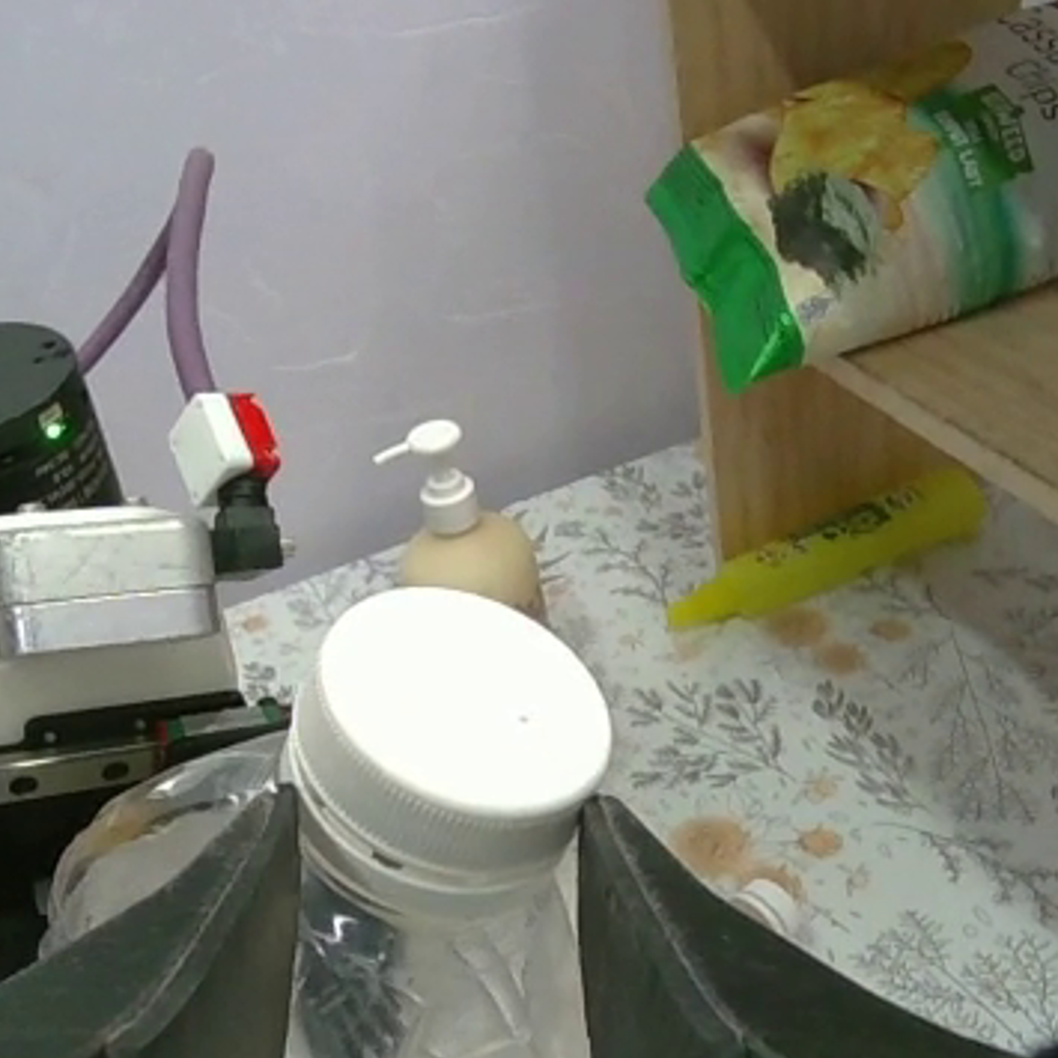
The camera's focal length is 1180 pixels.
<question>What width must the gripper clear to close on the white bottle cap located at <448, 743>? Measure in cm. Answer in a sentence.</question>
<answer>The white bottle cap located at <448, 743> is approximately 3.4 centimetres in width.</answer>
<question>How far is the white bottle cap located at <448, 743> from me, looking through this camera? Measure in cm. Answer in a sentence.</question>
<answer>The white bottle cap located at <448, 743> sits 13.4 centimetres from the camera.</answer>
